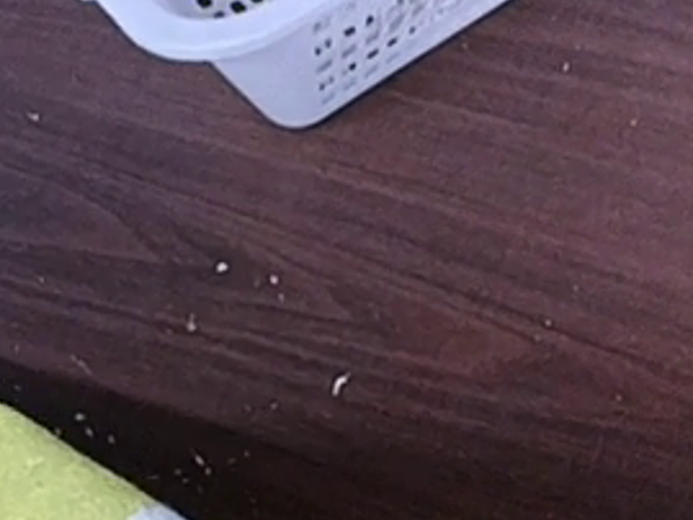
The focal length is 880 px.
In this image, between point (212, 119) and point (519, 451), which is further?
point (212, 119)

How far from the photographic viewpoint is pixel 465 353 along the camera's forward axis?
300mm

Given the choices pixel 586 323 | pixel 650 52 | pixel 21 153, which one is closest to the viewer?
pixel 586 323

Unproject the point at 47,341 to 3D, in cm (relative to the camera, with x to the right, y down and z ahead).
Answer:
(-11.7, 3.1, 32.8)

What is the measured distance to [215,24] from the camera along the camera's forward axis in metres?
0.247

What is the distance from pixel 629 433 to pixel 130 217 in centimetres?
21.0

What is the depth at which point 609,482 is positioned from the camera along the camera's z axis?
27.2 cm

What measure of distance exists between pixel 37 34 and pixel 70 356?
0.181m

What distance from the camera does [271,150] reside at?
1.155 feet

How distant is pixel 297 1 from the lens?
0.246 meters

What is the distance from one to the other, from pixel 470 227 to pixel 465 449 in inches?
3.29

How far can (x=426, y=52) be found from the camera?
363 mm

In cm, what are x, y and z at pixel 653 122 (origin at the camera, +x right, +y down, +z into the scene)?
(12.2, -5.6, 33.2)

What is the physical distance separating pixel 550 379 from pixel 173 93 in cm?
20.2

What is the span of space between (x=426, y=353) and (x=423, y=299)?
2.1 centimetres

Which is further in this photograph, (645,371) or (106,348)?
(106,348)

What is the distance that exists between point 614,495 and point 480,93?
0.548 ft

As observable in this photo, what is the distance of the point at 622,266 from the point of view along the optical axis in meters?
0.306

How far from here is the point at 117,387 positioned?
315 mm

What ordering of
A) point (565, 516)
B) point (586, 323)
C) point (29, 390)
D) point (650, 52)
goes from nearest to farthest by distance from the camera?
point (565, 516) < point (586, 323) < point (29, 390) < point (650, 52)

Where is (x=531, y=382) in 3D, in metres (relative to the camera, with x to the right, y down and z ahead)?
(0.063, 0.041, 0.292)

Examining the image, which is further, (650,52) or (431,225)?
(650,52)

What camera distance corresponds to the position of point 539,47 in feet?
1.168
